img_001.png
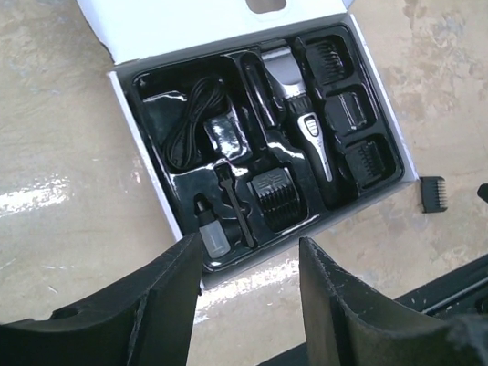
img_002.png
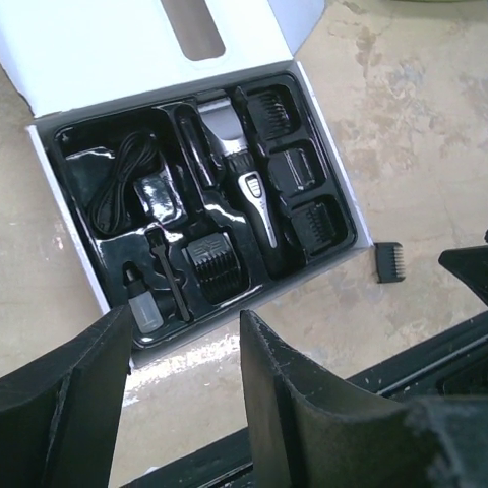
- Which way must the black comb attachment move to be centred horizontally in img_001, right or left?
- Left
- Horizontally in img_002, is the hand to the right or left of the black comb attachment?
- Left
